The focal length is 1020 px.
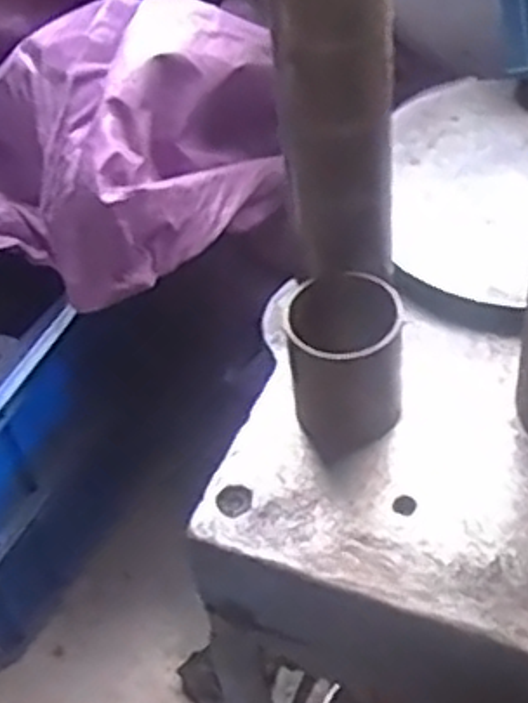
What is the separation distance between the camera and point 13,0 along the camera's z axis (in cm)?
116.7

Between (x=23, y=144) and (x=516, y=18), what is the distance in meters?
0.469

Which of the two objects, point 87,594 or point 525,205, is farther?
point 87,594

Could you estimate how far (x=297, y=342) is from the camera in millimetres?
597

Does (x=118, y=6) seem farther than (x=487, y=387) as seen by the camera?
Yes

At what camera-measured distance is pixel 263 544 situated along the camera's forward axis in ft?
1.965

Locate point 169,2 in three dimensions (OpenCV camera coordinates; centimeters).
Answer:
(-7.9, -29.5, 85.4)

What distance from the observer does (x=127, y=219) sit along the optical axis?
0.834 m

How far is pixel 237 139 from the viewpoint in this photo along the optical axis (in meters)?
0.962

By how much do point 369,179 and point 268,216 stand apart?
0.374 meters

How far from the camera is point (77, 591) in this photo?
1.069 m

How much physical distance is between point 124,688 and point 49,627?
10.1cm

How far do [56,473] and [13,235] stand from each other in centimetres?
23.4

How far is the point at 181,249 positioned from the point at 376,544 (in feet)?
1.211

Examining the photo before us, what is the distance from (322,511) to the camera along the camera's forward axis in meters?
0.608

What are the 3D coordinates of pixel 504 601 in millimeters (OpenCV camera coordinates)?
(131, 135, 554)

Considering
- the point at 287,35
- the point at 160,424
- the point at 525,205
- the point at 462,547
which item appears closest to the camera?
the point at 287,35

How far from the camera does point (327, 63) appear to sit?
51.8 centimetres

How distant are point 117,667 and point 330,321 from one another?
56.5 centimetres

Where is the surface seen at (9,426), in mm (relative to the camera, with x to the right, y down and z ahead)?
(-228, 66, 935)

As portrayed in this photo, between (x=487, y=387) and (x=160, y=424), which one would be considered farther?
(x=160, y=424)

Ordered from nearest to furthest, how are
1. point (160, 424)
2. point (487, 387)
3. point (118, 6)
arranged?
point (487, 387)
point (118, 6)
point (160, 424)

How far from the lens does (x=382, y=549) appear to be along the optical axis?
58.3 centimetres
